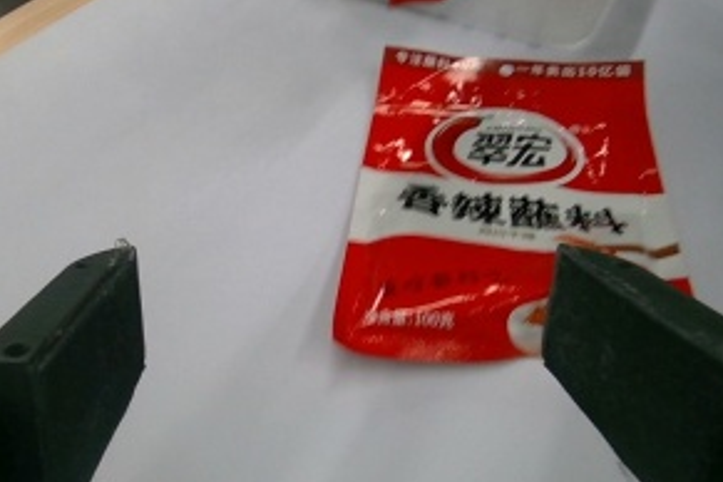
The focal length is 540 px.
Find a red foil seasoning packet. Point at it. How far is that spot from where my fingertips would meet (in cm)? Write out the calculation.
Where the fingertips would meet: at (332, 281), depth ≈ 11.4 cm
Red foil seasoning packet: at (510, 170), depth ≈ 29.6 cm
Ahead = object depth - fingertip depth = 29.6 - 11.4 = 18.2 cm
Right of the fingertips ≈ 11.4 cm
Down from the fingertips ≈ -4.9 cm
Distance = √(ahead² + right² + down²) = √(18.2² + 11.4² + (-4.9)²) = 22.0 cm
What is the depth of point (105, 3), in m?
0.449
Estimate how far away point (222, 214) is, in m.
0.293
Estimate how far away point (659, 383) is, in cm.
7.3
